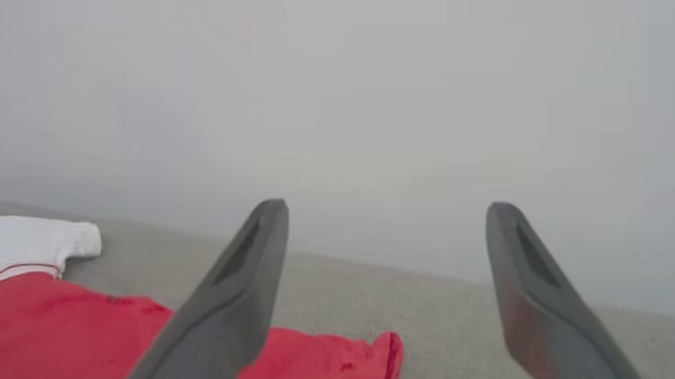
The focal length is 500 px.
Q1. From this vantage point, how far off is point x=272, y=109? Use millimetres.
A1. The depth is 525 mm.

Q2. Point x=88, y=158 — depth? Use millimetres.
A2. Approximately 632 mm.

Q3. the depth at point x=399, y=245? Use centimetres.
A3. Maybe 56.0 cm.

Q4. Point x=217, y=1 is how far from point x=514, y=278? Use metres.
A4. Approximately 0.465 m.

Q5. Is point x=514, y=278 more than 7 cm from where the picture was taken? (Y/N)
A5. Y

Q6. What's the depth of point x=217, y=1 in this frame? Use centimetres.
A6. 48.1 cm or so.

